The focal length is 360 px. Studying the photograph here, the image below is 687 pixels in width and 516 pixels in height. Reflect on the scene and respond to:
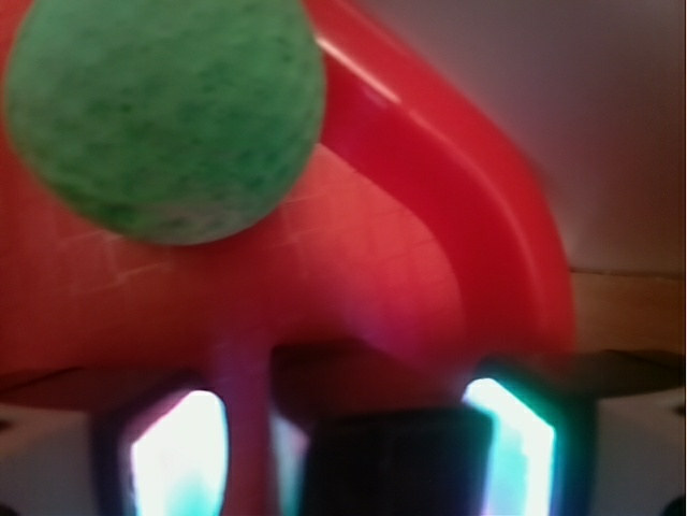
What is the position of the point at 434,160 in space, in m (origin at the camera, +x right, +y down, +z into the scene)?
(0.020, -0.019, 0.067)

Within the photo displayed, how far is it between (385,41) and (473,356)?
7.1 cm

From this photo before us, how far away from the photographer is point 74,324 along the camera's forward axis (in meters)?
0.06

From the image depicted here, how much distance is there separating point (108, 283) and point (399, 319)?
0.06m

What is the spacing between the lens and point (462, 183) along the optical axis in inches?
2.68

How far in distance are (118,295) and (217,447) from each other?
0.04m

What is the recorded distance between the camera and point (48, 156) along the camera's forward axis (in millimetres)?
33

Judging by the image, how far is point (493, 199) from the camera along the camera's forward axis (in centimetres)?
6.8

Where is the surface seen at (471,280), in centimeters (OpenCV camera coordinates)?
(3.3, 0.4, 8.0)

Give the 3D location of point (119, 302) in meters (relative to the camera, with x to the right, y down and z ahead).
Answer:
(-0.038, 0.007, 0.064)

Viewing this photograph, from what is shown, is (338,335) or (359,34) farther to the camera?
(338,335)

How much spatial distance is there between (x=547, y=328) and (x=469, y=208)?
3.0cm

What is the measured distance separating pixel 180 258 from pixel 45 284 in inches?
0.95

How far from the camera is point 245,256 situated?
0.233 ft

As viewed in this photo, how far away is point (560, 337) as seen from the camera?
0.235ft

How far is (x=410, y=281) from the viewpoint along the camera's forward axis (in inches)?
3.24

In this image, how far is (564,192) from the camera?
0.07 m

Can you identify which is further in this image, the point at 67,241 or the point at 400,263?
the point at 400,263

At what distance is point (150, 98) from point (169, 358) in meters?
0.05

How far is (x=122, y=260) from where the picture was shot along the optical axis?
0.06 metres
